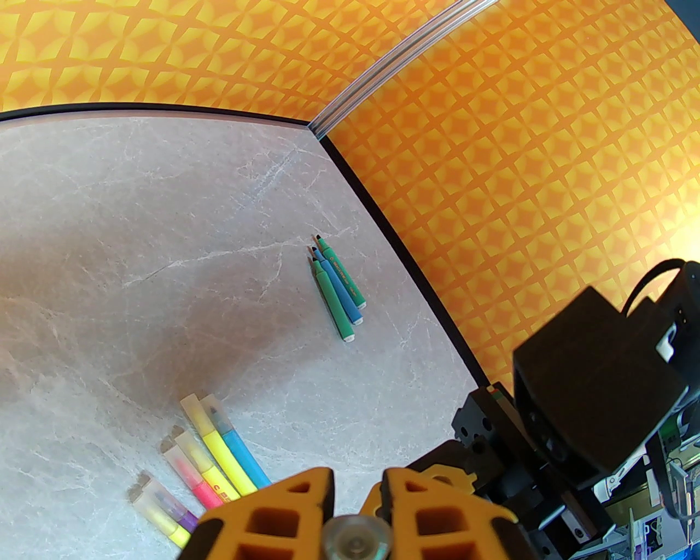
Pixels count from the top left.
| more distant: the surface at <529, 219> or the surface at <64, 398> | The surface at <529, 219> |
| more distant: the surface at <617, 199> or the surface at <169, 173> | The surface at <617, 199> |
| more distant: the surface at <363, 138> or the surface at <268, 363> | The surface at <363, 138> |
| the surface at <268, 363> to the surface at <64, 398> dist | 21.2 cm |
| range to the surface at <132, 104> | 37.7 cm |
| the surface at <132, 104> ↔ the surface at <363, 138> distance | 51.5 cm |
